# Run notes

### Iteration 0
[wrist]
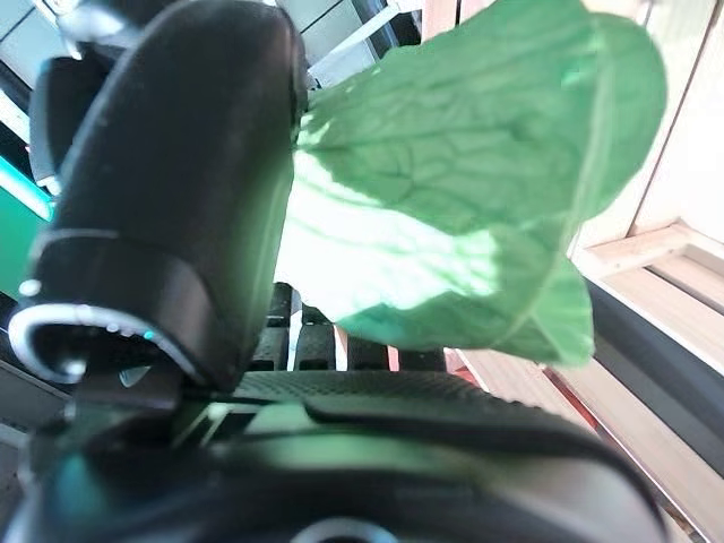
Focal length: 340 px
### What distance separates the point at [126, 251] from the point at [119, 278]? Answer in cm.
0.4cm


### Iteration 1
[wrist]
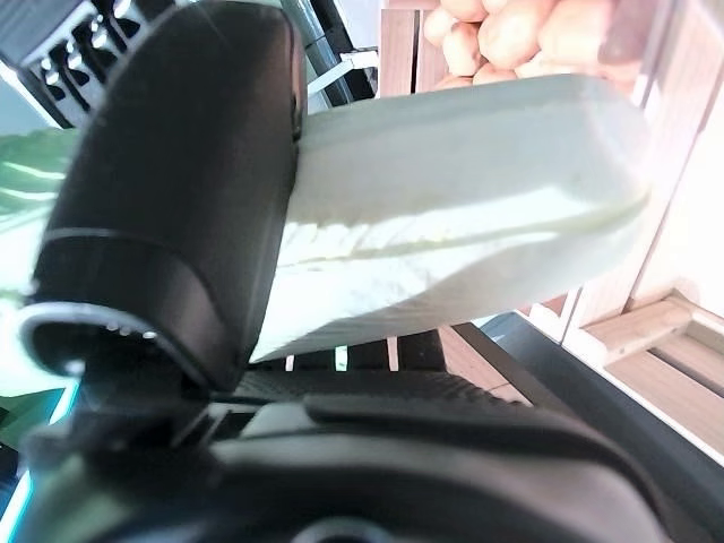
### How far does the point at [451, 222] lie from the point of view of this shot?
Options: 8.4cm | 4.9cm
8.4cm

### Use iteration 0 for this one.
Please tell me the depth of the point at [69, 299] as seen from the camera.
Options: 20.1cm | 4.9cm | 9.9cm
4.9cm

